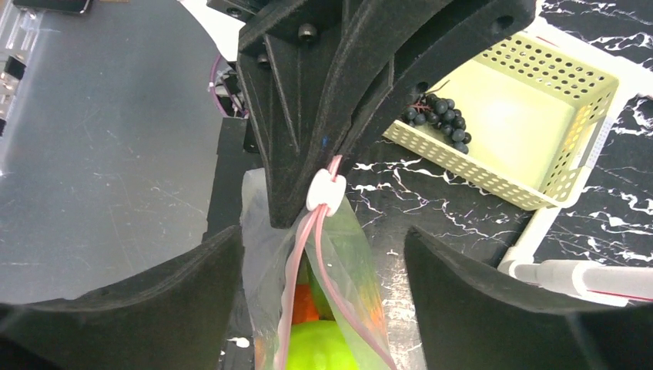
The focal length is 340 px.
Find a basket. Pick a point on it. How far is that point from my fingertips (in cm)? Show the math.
Where the fingertips would meet: pixel (322, 231), depth ≈ 14.9 cm
Basket: pixel (531, 95), depth ≈ 52.3 cm
Forward = object depth - fingertip depth = 52.3 - 14.9 = 37.4 cm
Right of the fingertips ≈ 32.6 cm
Down from the fingertips ≈ -16.5 cm
Total distance = sqrt(forward^2 + right^2 + down^2) = sqrt(37.4^2 + 32.6^2 + (-16.5)^2) = 52.3 cm
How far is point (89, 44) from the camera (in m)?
0.595
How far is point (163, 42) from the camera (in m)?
0.588
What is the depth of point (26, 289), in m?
0.499
